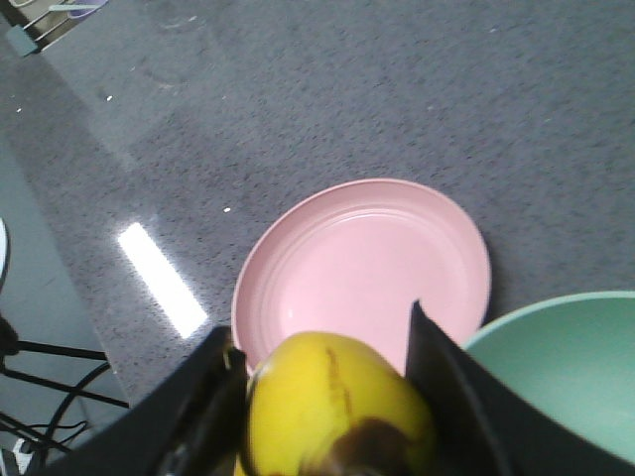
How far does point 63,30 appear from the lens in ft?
3.091

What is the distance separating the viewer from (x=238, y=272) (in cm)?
44.5

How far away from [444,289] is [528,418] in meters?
0.292

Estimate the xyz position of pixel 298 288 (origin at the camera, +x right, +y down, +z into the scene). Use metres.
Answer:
(-0.014, 0.052, 0.408)

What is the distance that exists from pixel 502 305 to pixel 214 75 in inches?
19.24

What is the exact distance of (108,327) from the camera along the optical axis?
1.508 feet

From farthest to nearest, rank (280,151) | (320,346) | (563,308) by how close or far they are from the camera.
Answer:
(280,151)
(563,308)
(320,346)

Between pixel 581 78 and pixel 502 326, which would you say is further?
pixel 581 78

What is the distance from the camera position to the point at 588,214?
1.196 ft

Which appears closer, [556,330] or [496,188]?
[556,330]

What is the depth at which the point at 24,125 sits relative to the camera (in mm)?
760

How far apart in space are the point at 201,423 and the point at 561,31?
540 mm

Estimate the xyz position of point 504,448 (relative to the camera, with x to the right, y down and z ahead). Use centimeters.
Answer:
(2.6, 3.0, 6.7)

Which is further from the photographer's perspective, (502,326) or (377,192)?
(377,192)

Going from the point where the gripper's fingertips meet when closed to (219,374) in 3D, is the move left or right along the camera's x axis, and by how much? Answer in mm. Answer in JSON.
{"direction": "left", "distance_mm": 21}

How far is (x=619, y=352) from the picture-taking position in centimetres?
25.4

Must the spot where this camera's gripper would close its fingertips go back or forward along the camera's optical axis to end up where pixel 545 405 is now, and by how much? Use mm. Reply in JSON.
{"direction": "forward", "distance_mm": 156}

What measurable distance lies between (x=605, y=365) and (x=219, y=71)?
0.567 meters

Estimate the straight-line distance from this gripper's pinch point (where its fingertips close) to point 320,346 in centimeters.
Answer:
2.1

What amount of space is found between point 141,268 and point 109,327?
6.4 centimetres

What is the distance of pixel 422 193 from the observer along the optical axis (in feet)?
1.294

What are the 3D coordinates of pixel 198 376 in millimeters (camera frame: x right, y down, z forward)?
(-20, 26, 84)

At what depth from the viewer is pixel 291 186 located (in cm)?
48.7

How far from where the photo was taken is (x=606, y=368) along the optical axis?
0.861 feet

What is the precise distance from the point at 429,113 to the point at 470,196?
0.383 ft

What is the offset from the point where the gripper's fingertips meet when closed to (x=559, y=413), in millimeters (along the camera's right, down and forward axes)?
(133, 72, 158)

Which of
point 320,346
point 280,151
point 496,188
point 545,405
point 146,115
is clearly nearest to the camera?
point 320,346
